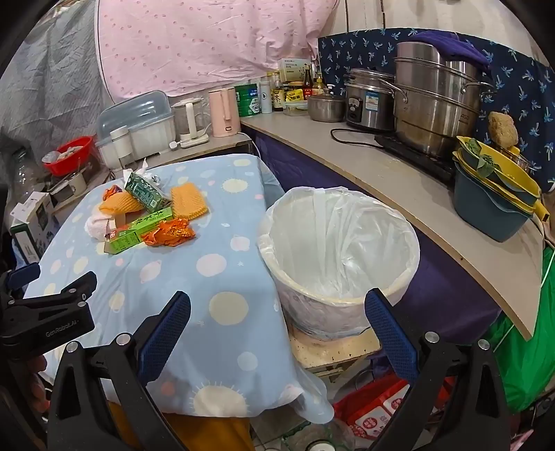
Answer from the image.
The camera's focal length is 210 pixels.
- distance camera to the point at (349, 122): 0.761 meters
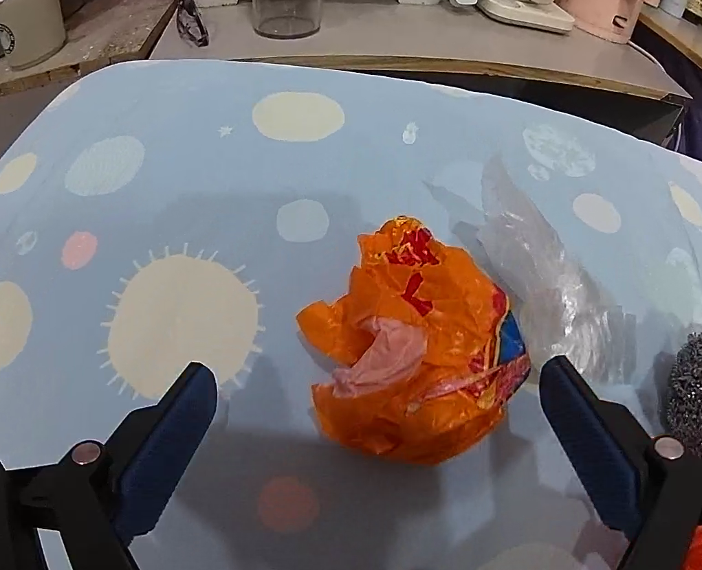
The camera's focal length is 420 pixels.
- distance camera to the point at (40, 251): 0.160 meters
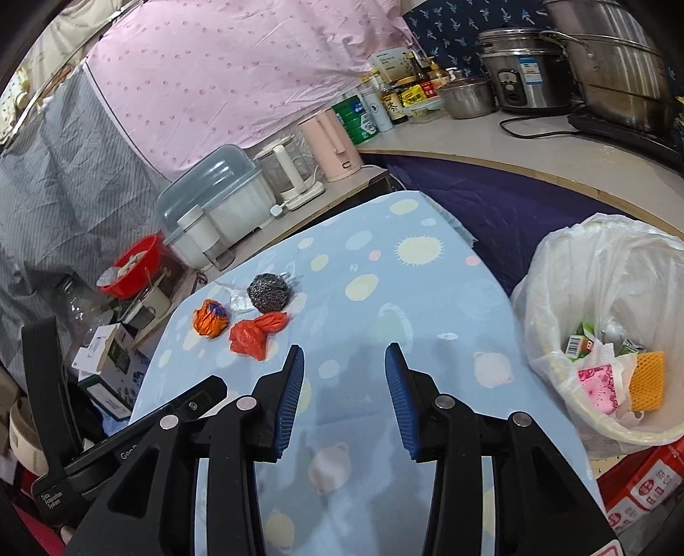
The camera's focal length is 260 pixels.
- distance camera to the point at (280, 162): 0.724 meters
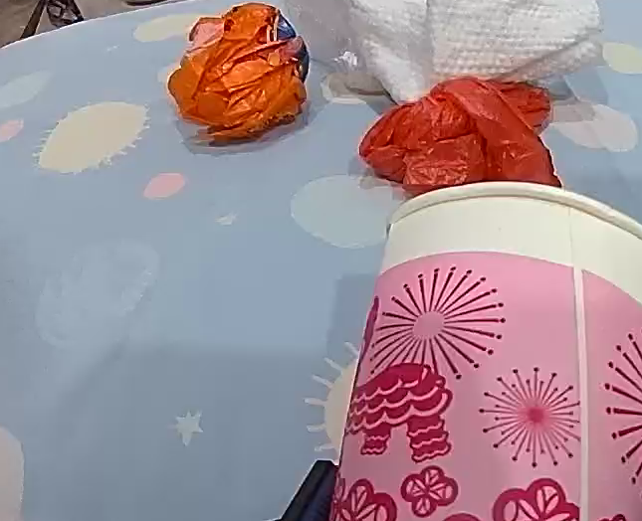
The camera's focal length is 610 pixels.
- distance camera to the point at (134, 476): 0.159 meters
